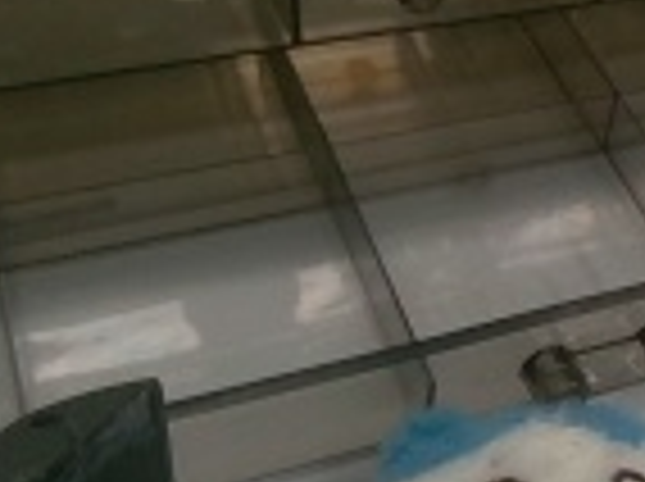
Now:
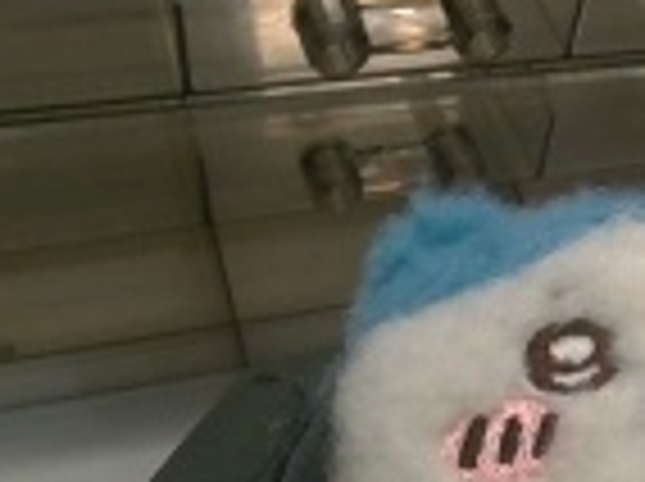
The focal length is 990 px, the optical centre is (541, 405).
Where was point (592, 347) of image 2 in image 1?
moved
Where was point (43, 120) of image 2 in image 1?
out of view
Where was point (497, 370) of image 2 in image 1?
moved
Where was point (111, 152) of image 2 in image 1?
out of view
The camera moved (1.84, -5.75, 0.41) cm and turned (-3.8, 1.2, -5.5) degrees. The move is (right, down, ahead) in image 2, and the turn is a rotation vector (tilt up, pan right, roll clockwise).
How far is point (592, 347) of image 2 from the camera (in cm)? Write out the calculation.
In image 1: it moved, so can't triangulate
Estimated depth ≈ 7.7 cm
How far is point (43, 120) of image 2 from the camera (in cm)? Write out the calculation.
In image 1: out of view, so can't triangulate
Estimated depth ≈ 16.3 cm
